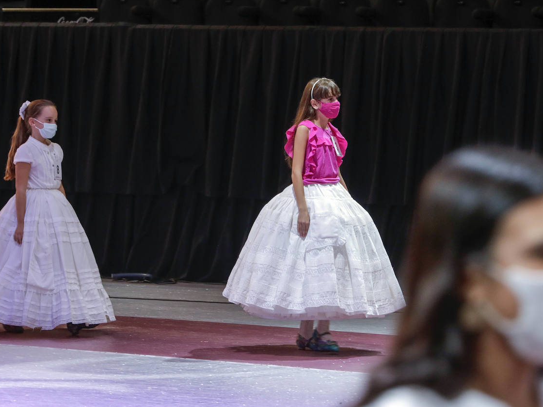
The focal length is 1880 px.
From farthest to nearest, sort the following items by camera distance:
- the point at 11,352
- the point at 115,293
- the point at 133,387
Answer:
the point at 115,293, the point at 11,352, the point at 133,387

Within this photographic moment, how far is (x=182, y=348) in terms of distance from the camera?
10.4 metres

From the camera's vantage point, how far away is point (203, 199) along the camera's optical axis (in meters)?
17.7

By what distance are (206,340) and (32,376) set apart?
267cm

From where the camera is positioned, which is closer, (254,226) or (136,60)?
(254,226)

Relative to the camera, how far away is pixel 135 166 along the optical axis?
17.7 m

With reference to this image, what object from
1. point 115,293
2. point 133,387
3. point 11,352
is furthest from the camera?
point 115,293

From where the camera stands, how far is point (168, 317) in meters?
13.1

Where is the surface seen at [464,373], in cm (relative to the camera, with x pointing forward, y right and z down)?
(140, 14, 13)

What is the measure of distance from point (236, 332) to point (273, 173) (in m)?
5.26

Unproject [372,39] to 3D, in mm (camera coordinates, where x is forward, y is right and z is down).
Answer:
(16355, 881, -1426)

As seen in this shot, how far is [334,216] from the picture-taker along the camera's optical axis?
33.1 ft

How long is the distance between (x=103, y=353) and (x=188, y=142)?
7.98 metres

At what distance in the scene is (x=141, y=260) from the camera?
18084 millimetres

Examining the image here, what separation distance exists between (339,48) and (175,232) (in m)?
2.58

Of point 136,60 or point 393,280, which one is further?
point 136,60

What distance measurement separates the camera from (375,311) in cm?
998

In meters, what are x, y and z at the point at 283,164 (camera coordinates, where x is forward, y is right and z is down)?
(17.05, 0.11, -0.35)

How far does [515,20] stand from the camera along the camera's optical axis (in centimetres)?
1599

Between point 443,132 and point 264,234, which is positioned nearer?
point 264,234

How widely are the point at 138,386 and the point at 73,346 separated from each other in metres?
2.22

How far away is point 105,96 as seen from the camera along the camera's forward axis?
59.2 ft

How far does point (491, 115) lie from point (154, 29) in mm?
3540
